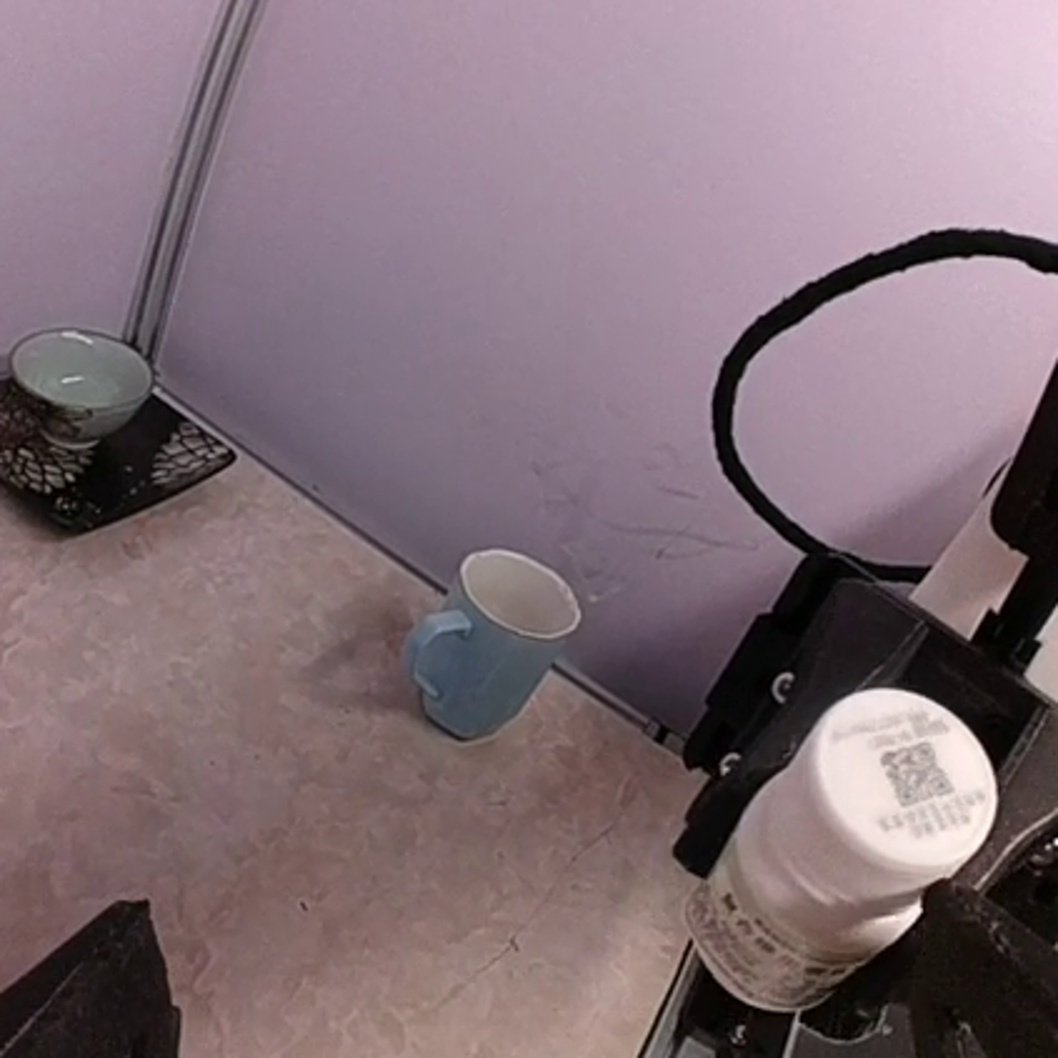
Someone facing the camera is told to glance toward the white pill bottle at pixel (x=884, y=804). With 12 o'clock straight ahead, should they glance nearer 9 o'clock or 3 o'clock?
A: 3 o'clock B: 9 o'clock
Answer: B
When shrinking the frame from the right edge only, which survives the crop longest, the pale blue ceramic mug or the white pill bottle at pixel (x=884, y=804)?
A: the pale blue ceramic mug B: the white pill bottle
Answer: A
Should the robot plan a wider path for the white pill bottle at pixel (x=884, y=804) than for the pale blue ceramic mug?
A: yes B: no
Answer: B
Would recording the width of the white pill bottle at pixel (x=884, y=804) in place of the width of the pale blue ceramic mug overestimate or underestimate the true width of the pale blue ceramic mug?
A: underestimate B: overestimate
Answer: A
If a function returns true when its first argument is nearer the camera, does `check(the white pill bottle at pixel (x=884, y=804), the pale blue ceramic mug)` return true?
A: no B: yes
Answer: B
